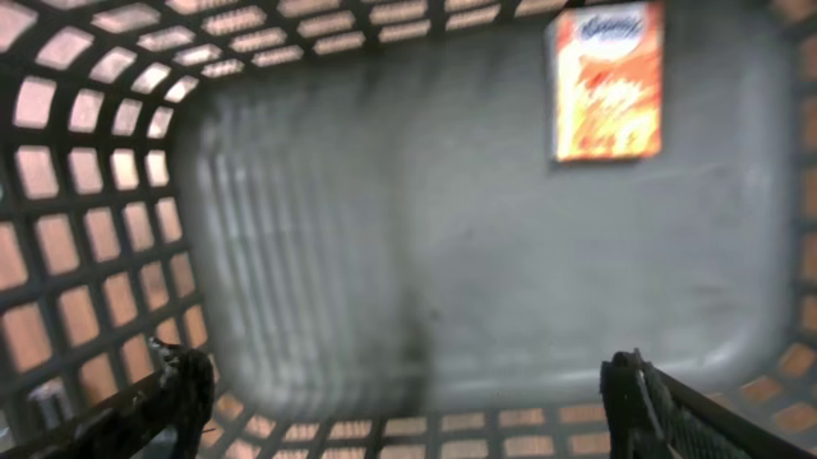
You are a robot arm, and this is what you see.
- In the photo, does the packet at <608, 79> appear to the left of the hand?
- no
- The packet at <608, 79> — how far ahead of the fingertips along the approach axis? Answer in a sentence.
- The along-axis distance from the fingertips to the packet at <608, 79> works out to 152 millimetres.
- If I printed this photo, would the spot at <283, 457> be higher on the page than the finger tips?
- No.
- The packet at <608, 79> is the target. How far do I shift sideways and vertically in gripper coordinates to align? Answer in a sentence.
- Aligning the claw with the packet at <608, 79> in the gripper frame takes 102 millimetres to the right and 49 millimetres up.
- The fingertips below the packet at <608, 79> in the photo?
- Yes.
